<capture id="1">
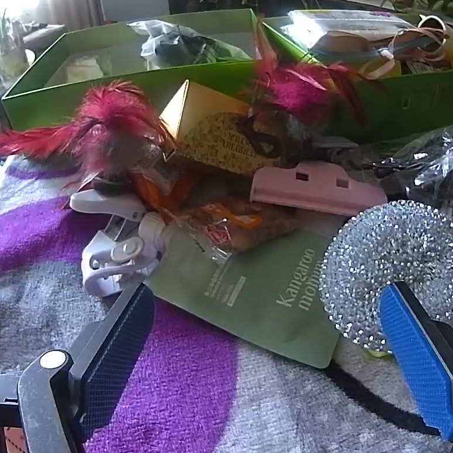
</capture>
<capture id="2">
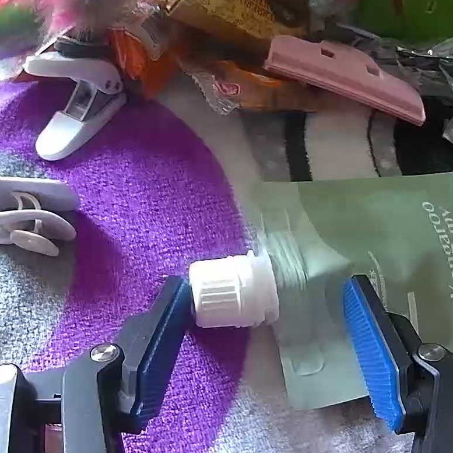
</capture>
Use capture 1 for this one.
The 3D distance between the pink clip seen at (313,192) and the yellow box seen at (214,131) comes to 8.0 cm.
